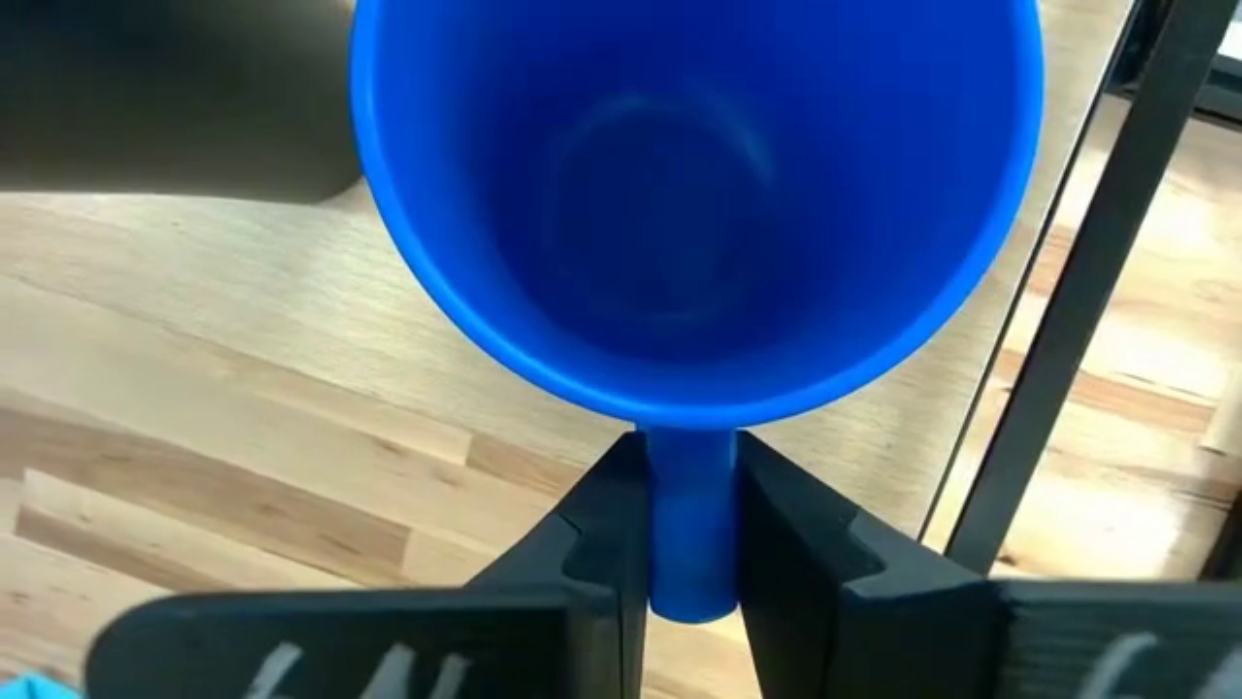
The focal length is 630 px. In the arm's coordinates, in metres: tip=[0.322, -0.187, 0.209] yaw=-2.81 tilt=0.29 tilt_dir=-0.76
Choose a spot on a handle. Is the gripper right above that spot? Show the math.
Handle: at (691, 457)
Going straight down, the gripper lands at: (695, 460)
Offset right in the picture ≈ 0.000 m
Offset up in the picture ≈ 0.005 m
Picture right, in the arm's axes = (cos(yaw), sin(yaw)) = (cos(-2.81), sin(-2.81)) = (-0.946, -0.326)
Picture up, in the arm's axes = (-sin(yaw), cos(yaw)) = (0.326, -0.946)
Move = offset right × picture right + offset up × picture up = 0.000 × (-0.946, -0.326) + 0.005 × (0.326, -0.946) = (0.002, -0.005) m
New position = tip + move = (0.322, -0.187) + (0.002, -0.005) = (0.324, -0.192) m
Length of the move = √(0.002² + (-0.005)²) = 0.005 m
Lined up (within 0.02 m)? 0.005 < 0.02, so yes
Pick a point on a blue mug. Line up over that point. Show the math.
Blue mug: at (701, 183)
Going straight down, the gripper lands at: (695, 460)
Offset right in the picture ≈ -0.001 m
Offset up in the picture ≈ 0.052 m
Picture right, in the arm's axes = (cos(yaw), sin(yaw)) = (cos(-2.81), sin(-2.81)) = (-0.946, -0.326)
Picture up, in the arm's axes = (-sin(yaw), cos(yaw)) = (0.326, -0.946)
Move = offset right × picture right + offset up × picture up = -0.001 × (-0.946, -0.326) + 0.052 × (0.326, -0.946) = (0.018, -0.049) m
New position = tip + move = (0.322, -0.187) + (0.018, -0.049) = (0.340, -0.236) m
Length of the move = √(0.018² + (-0.049)²) = 0.052 m
Lined up before moving (within 0.02 m)? 0.052 ≥ 0.02, so no
